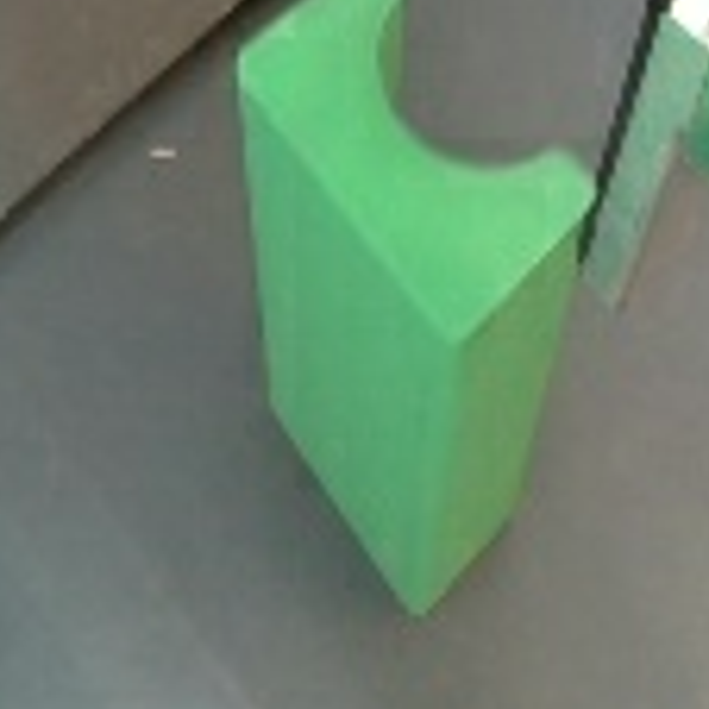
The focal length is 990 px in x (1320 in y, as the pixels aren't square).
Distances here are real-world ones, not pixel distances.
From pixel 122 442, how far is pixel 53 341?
0.031 meters

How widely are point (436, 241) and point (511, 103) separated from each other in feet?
0.494

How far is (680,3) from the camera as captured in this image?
0.350 feet

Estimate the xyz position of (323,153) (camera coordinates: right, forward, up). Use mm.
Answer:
(-5, 168, 26)

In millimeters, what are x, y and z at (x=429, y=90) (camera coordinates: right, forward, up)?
(23, 303, 62)

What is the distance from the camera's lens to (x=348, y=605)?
243mm

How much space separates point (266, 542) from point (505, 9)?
0.154 metres

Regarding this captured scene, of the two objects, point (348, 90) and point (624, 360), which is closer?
point (348, 90)

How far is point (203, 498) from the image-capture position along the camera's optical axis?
0.252 metres

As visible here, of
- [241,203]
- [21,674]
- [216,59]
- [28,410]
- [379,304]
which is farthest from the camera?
[216,59]

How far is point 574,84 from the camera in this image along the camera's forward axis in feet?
0.999

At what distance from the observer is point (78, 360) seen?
26.6 centimetres

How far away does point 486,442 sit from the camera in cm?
19.5

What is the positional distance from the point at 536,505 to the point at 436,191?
10.5 centimetres

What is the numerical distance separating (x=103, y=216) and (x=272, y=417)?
70mm

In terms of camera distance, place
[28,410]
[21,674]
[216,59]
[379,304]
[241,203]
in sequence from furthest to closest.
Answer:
[216,59] → [241,203] → [28,410] → [21,674] → [379,304]

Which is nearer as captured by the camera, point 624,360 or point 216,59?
point 624,360

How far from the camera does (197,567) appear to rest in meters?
0.246

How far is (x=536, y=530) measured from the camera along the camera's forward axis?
0.251 meters

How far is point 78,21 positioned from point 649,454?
0.597ft

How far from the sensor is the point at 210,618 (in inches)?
9.51

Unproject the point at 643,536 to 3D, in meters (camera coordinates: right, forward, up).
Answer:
(0.071, 0.250, -0.033)

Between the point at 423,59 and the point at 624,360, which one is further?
the point at 423,59
